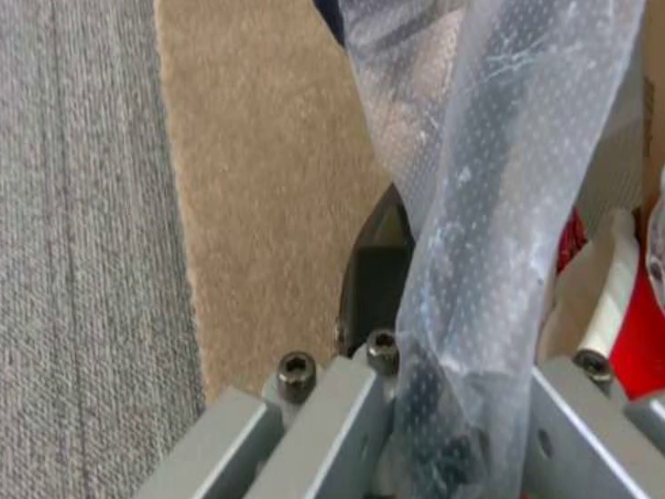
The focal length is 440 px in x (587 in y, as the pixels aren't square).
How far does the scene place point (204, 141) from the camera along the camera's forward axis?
43.8 centimetres

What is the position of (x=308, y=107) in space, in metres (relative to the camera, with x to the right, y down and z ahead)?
(-0.022, -0.105, 0.436)

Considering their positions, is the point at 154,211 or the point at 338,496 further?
the point at 154,211

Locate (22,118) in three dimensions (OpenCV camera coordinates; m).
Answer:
(-0.310, -0.099, 0.464)

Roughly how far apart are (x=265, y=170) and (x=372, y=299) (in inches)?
12.46

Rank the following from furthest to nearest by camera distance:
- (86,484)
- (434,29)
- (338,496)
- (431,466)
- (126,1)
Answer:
(126,1) → (86,484) → (434,29) → (431,466) → (338,496)

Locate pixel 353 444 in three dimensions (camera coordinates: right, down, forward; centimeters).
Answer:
(0.4, 2.6, 7.9)

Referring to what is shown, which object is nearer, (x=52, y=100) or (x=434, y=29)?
(x=434, y=29)

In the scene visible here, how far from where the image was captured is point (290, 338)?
38.7cm

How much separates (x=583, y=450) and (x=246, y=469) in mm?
58

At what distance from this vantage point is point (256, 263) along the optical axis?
15.94 inches

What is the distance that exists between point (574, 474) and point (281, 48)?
0.43 m

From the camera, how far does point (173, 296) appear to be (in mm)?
409

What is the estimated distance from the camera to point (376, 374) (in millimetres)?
87

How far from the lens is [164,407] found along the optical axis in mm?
390

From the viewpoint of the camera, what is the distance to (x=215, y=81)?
1.484 feet

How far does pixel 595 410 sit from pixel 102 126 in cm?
48.4

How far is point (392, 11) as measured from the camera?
0.13 m

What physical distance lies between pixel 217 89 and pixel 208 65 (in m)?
0.03

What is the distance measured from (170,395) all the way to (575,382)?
36.7 cm

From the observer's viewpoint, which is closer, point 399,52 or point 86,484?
point 399,52

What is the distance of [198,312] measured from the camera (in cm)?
40.0

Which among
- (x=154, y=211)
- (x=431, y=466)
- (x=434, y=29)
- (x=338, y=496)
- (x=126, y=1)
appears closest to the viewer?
(x=338, y=496)
